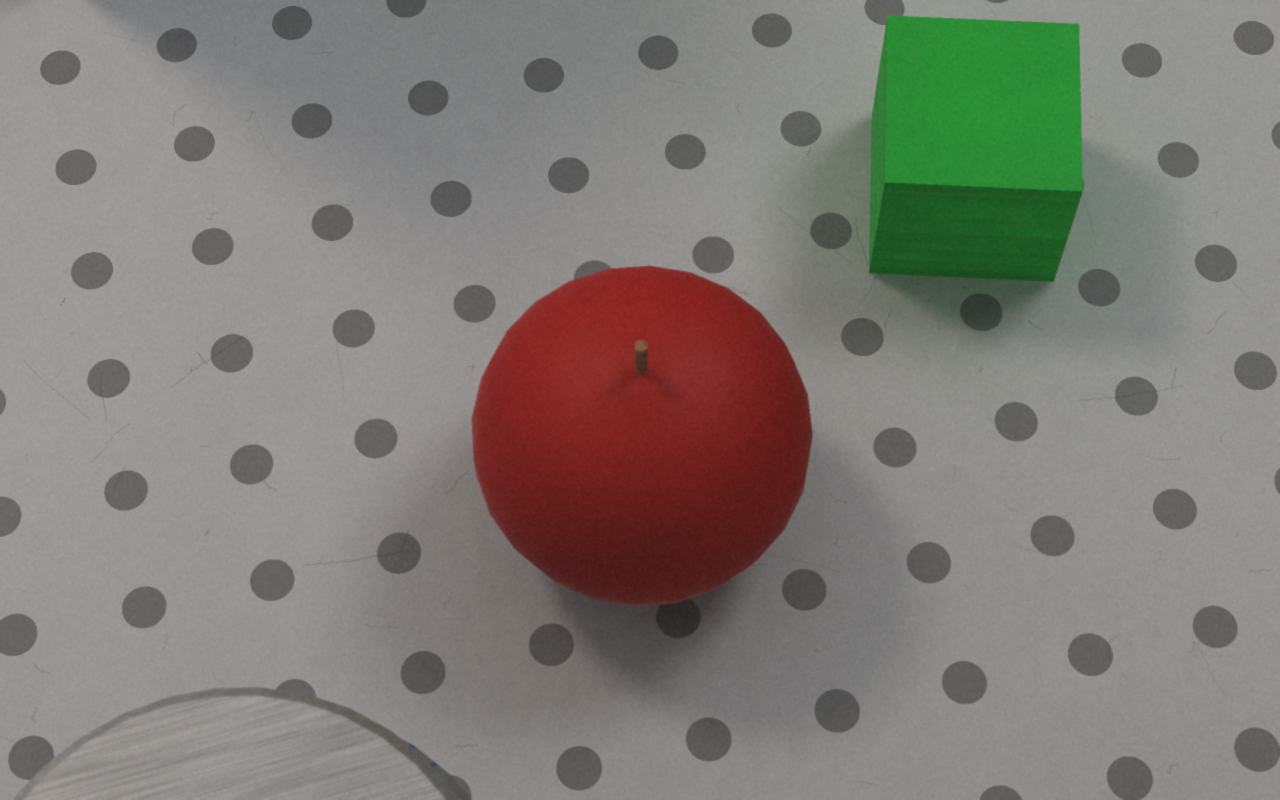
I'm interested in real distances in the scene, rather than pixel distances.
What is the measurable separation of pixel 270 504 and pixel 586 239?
94 millimetres

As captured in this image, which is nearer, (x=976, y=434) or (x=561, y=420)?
(x=561, y=420)

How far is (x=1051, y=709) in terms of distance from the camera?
1.723ft

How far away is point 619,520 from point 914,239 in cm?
10.9

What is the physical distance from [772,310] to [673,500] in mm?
92

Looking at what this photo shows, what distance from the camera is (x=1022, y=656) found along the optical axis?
0.530 meters

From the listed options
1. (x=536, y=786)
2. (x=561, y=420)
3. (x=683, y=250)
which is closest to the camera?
(x=561, y=420)

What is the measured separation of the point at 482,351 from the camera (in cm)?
56.0

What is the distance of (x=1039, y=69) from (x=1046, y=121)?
1.3 cm

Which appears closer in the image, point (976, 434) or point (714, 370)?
point (714, 370)

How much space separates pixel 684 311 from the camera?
49.5 centimetres

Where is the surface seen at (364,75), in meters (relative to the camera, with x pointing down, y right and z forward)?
(-0.076, -0.065, 0.590)

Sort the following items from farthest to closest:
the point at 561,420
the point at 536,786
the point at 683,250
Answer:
the point at 683,250, the point at 536,786, the point at 561,420

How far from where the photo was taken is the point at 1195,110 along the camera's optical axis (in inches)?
23.05

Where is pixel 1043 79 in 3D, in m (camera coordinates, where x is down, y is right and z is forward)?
(-0.069, 0.087, 0.540)

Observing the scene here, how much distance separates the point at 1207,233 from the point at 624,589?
169 millimetres

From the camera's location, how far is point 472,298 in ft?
1.856

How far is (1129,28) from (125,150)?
9.36 inches

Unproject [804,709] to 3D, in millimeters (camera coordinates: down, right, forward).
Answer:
(65, 34, 525)

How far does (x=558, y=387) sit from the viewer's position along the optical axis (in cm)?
48.9

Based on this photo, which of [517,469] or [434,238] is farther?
[434,238]

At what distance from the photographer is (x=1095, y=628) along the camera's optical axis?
53.3 cm

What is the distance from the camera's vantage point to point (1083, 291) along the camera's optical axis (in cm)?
56.6
